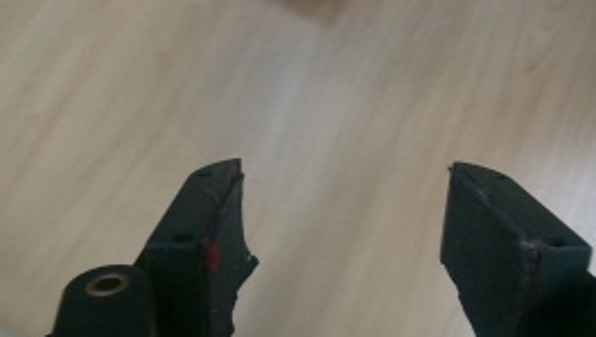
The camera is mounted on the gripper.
Input: Find the distance between point (538, 238) and the camera.
Output: ~74 mm
Input: Depth order question: does point (156, 66) come after point (423, 335) going away from the camera? Answer yes or no.
Output: yes
Input: At what distance from the camera does point (540, 279) appear?
Output: ~73 mm
Input: How far off is point (590, 127) from whoever took this picture?
Output: ~278 mm
Input: Camera-to-point (531, 66) range?
Output: ~295 mm
Input: Say the depth of point (244, 19).
Output: ~334 mm
